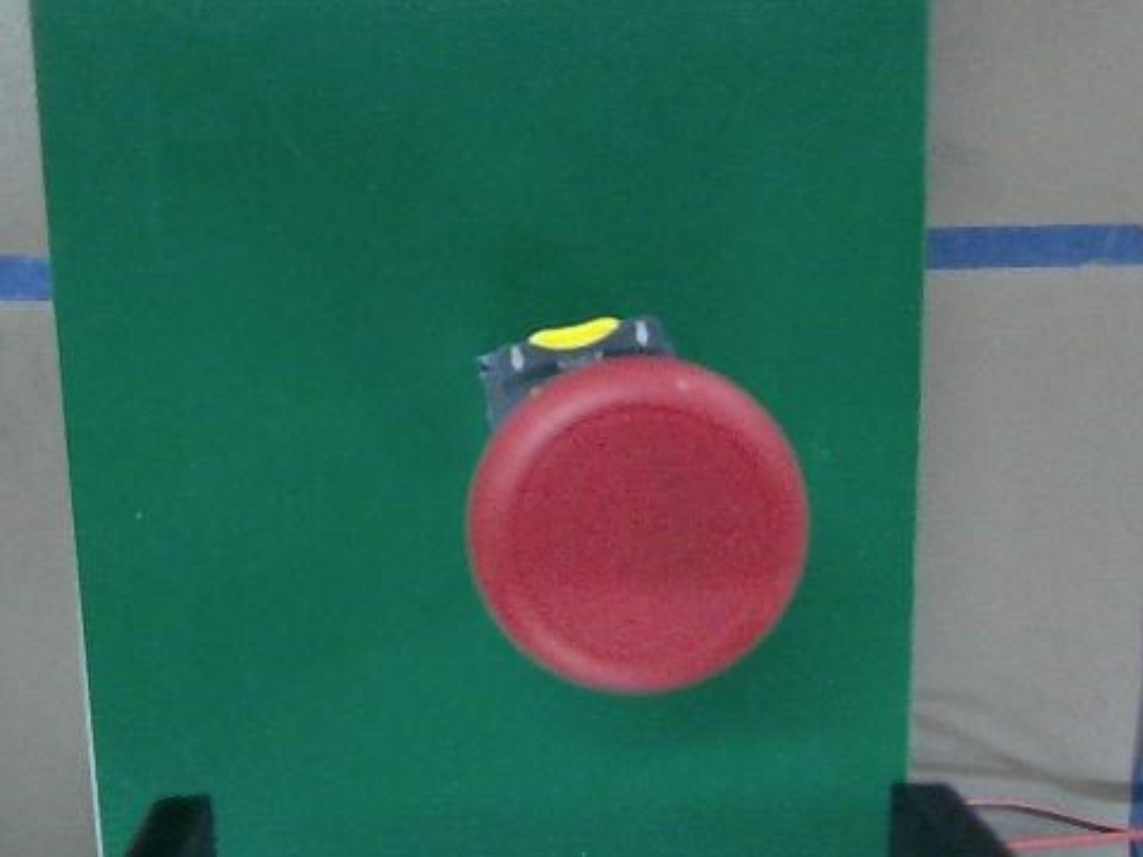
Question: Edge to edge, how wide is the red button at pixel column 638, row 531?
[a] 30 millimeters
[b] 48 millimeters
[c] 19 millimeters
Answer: b

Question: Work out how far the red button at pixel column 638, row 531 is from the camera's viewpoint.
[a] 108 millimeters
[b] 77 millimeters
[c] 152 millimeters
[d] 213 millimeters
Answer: c

